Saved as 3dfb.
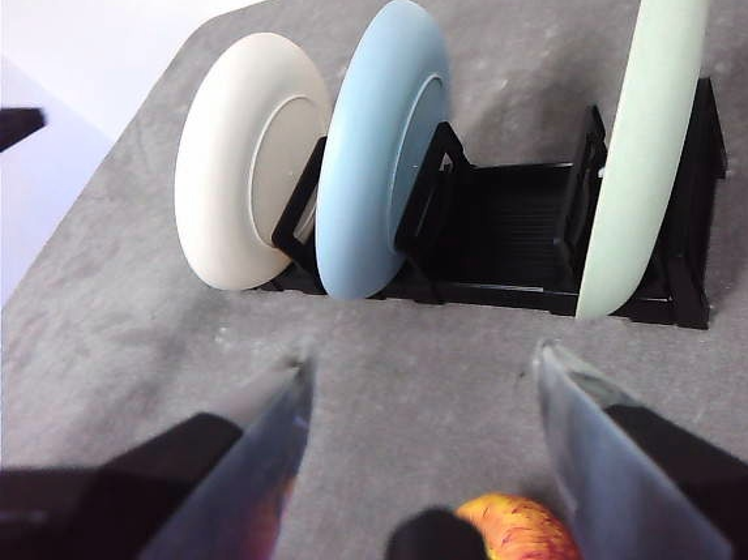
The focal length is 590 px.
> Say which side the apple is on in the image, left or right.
right
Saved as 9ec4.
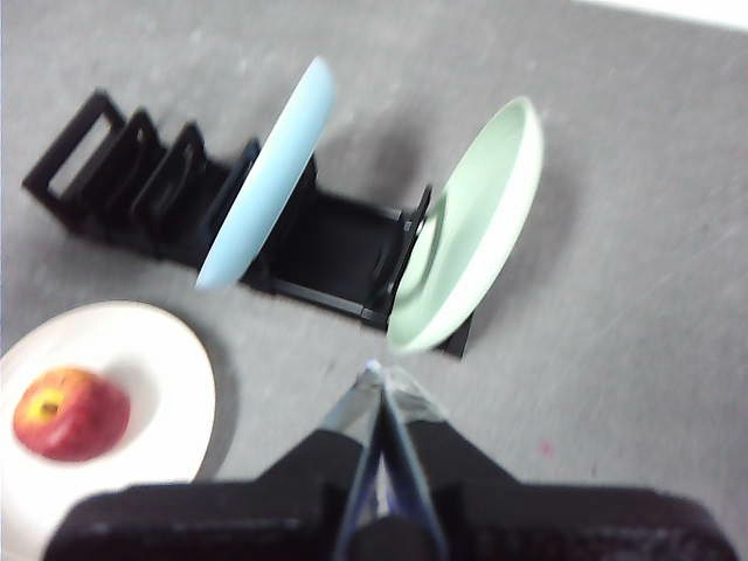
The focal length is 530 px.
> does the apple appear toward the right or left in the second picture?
left
